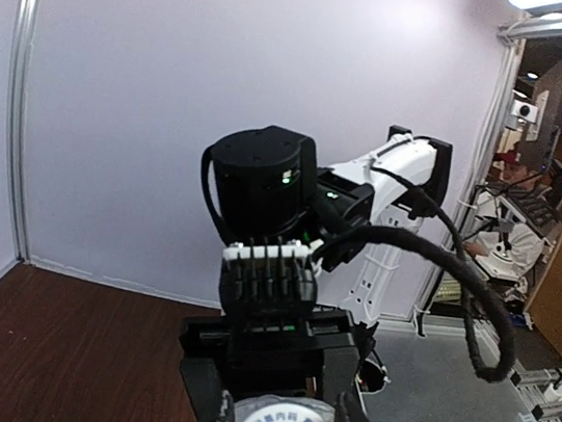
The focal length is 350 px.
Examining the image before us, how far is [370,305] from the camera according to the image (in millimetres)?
506

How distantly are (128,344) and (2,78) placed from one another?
60.8 centimetres

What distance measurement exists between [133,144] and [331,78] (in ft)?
1.343

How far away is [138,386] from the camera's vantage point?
48.0 centimetres

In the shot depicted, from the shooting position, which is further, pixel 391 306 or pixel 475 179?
pixel 391 306

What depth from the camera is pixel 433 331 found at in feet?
2.588

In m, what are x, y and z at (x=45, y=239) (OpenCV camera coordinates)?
(-0.575, 0.063, 0.717)

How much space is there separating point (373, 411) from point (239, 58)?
2.229 feet

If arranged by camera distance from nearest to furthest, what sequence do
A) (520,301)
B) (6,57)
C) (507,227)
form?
(6,57) < (507,227) < (520,301)

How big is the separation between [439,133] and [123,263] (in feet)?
2.452

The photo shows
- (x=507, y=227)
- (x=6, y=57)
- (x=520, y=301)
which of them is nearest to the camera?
(x=6, y=57)

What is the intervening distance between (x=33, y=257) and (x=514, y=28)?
119.4cm

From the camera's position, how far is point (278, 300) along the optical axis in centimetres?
13.5

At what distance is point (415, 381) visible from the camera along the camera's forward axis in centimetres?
60.9

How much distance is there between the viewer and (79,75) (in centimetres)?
60.0

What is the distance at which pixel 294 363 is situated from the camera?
0.169 metres

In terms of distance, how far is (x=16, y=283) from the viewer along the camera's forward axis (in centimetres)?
60.4

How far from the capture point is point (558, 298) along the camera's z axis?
6.845 ft

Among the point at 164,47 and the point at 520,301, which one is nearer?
the point at 164,47

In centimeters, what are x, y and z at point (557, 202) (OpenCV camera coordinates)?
(244.3, -11.1, 243.0)

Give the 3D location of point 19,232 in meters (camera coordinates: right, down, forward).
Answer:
(-0.640, 0.044, 0.689)

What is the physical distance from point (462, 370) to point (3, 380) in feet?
2.962

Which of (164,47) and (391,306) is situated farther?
(391,306)
